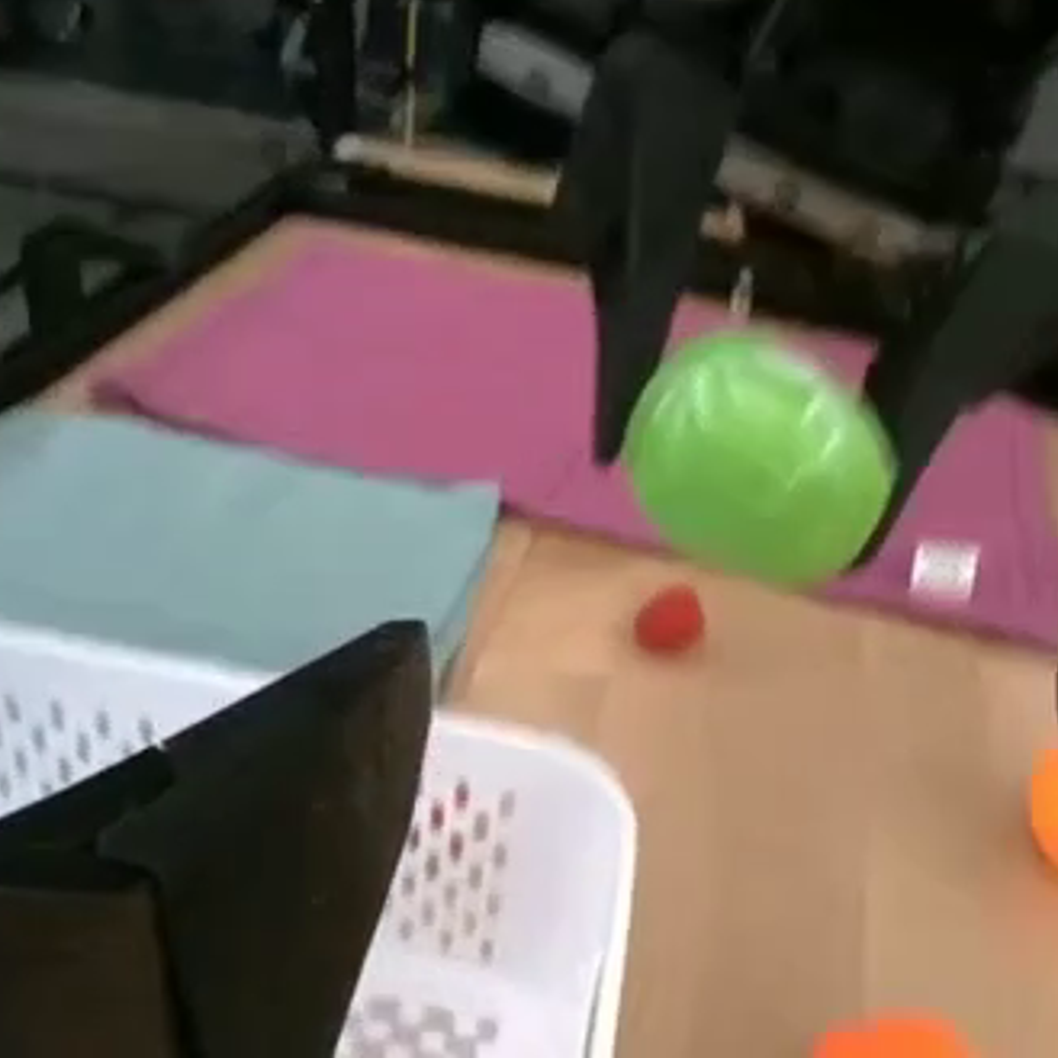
Query: Grasp planning: width of the green ball near x=754, y=451? No need to be exact.
Result: Close to 5cm.
